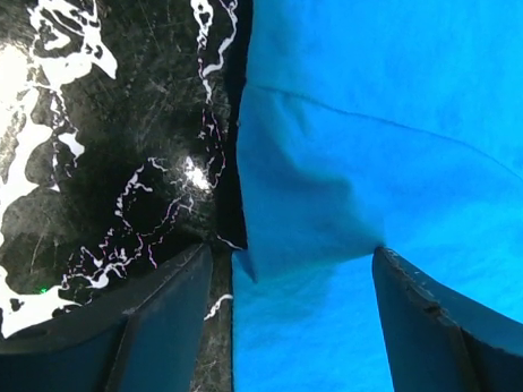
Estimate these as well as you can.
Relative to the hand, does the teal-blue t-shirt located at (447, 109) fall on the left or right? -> Easy: right.
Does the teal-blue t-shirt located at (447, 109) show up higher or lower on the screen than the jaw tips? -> In the photo, the teal-blue t-shirt located at (447, 109) appears higher than the jaw tips.
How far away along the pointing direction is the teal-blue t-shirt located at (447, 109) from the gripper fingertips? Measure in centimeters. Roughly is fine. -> The teal-blue t-shirt located at (447, 109) is 5 centimeters ahead.
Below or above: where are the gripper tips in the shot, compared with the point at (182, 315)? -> In the shot, the gripper tips are above the point at (182, 315).
